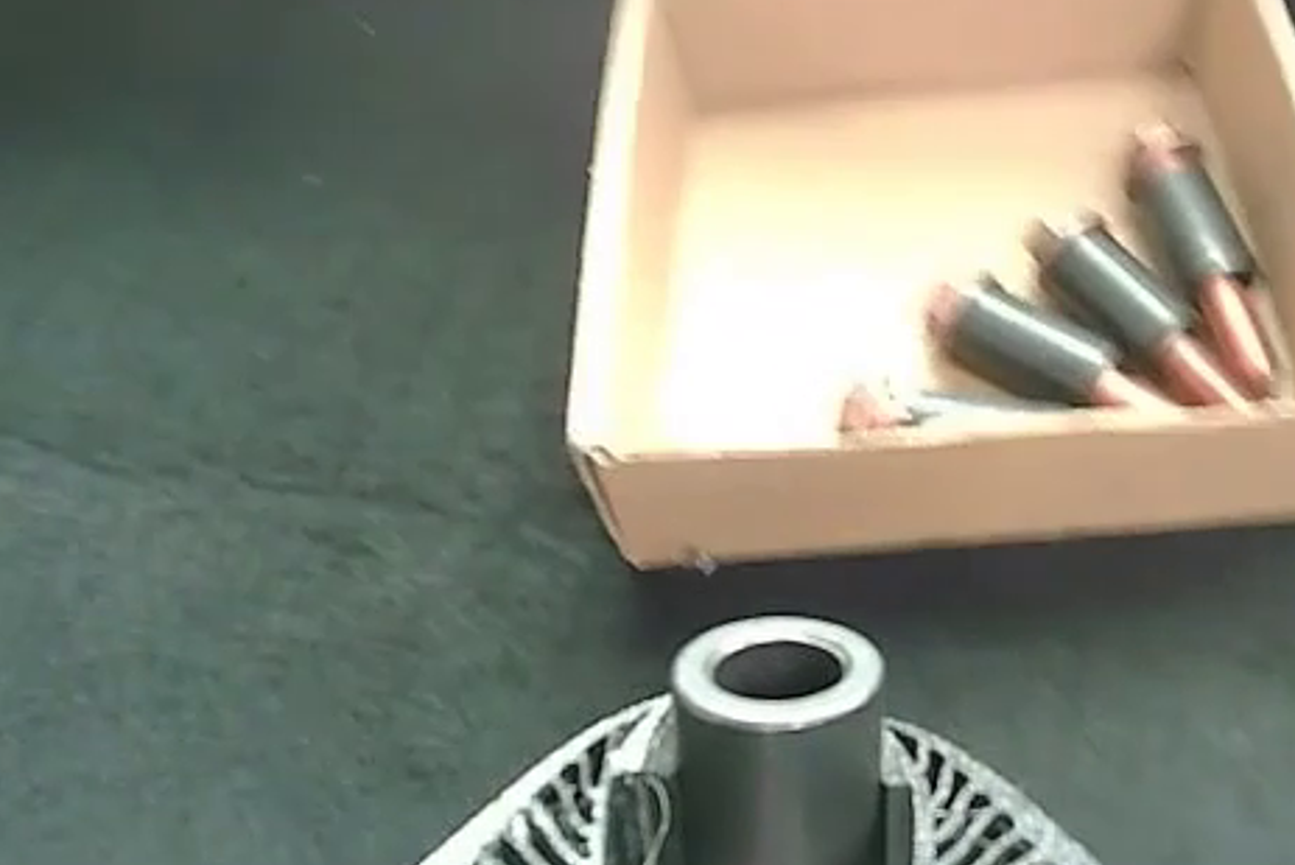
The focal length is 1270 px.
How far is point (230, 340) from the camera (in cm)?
35.5
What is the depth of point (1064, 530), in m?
0.275
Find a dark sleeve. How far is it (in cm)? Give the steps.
Location: (778, 841)
Endpoints: (675, 830), (885, 830)
Apparent size = 885 - 675 = 210 px
Actual size ≈ 2.0 cm
Depth = focal length × actual size / apparent size = 1270 × 2.0 / 210 = 12.1 cm
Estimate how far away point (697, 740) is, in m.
0.114
